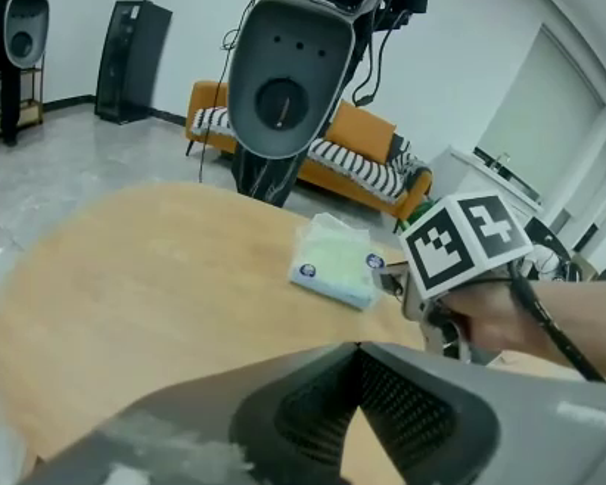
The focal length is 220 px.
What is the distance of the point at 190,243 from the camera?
33.3 centimetres

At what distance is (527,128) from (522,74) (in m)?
0.565

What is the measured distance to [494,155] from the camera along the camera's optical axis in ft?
5.351

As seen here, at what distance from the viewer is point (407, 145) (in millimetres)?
1670

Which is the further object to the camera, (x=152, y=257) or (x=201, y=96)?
(x=201, y=96)

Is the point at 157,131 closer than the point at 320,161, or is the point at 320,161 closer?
the point at 320,161

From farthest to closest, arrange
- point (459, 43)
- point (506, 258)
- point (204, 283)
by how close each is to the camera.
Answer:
1. point (459, 43)
2. point (204, 283)
3. point (506, 258)

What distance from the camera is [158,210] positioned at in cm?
36.3

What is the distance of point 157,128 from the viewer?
174.3 cm

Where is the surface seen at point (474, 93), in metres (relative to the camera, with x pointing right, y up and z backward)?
(1.399, 1.294, -1.308)

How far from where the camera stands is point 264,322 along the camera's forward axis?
0.273 metres

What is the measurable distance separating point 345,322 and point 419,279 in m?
0.166

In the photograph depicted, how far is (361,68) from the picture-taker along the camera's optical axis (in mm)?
1433

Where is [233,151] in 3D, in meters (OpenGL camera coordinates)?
(-0.460, 0.579, -1.383)

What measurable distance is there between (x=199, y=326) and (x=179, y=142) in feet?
6.237

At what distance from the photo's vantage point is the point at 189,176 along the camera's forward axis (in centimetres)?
132.5

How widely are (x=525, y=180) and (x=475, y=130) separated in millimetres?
1028

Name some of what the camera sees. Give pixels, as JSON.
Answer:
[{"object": "pack", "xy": [338, 267]}]
